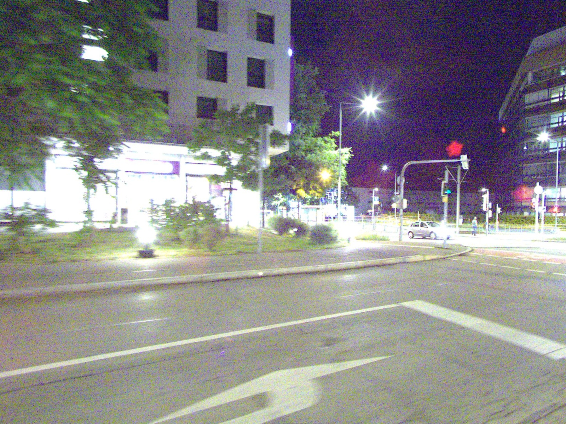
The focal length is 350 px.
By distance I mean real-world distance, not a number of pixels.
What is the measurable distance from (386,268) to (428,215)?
2699 inches

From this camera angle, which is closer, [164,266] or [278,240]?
[164,266]

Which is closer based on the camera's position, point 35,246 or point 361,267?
point 361,267

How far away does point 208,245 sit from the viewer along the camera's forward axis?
34.4 ft

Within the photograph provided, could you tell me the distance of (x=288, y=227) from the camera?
18.7 m

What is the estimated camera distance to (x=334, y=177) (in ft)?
111

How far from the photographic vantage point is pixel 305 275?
805 cm

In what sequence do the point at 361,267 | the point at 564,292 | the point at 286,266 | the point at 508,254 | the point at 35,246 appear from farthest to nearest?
the point at 508,254 → the point at 35,246 → the point at 361,267 → the point at 286,266 → the point at 564,292

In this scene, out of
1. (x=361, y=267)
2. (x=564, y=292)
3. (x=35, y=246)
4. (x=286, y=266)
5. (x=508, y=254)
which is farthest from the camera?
(x=508, y=254)

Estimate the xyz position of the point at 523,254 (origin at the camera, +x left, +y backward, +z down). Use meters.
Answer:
(-9.19, -12.83, 1.56)

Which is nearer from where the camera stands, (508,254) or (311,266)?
(311,266)

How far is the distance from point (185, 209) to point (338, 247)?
5432 millimetres

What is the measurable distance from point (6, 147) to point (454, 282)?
1151 centimetres

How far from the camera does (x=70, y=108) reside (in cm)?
711

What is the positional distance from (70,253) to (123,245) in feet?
5.89

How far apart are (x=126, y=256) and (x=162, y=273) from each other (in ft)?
7.47

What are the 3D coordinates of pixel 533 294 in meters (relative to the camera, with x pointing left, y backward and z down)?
(-4.71, -6.31, 1.49)

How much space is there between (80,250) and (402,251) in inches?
381

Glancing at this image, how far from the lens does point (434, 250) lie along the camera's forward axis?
1360 centimetres

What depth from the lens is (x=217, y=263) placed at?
8.46 metres

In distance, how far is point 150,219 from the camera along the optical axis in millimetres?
11495

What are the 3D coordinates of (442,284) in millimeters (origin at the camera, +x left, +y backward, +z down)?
(-3325, -7078, 1444)

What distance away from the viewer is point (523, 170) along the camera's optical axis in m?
57.6
